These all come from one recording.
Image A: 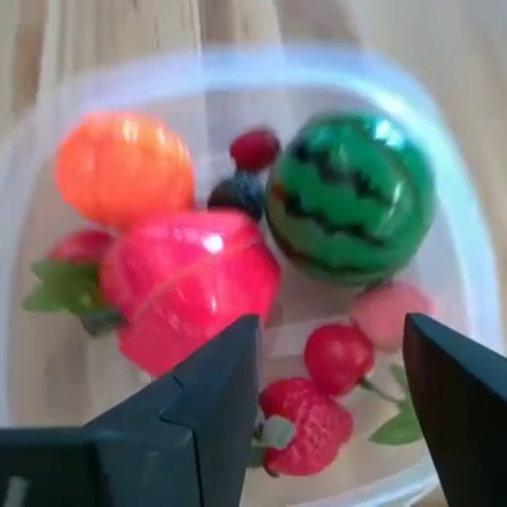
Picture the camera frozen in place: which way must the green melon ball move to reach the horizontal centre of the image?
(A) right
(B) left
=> B
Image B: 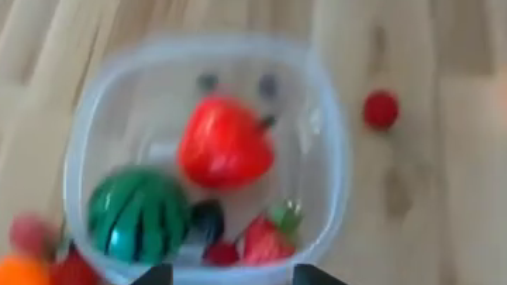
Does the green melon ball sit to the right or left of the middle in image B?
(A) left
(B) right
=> A
